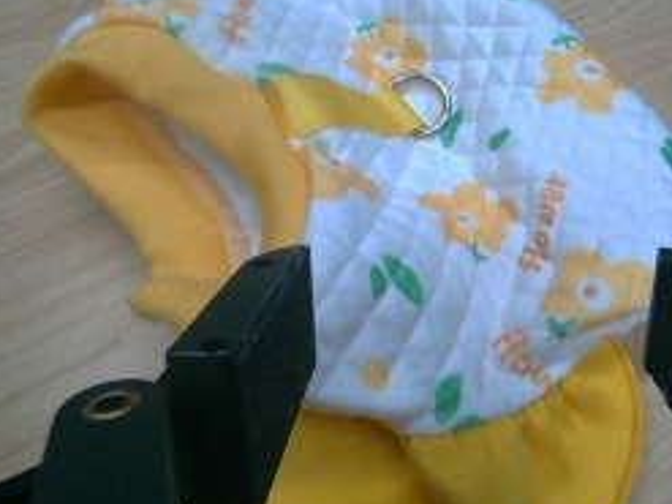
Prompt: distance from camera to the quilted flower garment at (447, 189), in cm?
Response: 17.7 cm

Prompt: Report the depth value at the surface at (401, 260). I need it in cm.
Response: 14.2 cm

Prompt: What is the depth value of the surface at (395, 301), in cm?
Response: 13.6 cm

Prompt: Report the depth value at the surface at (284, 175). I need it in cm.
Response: 15.5 cm

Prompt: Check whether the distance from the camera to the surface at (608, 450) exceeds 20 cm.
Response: no

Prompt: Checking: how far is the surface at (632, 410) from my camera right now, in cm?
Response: 13.9 cm

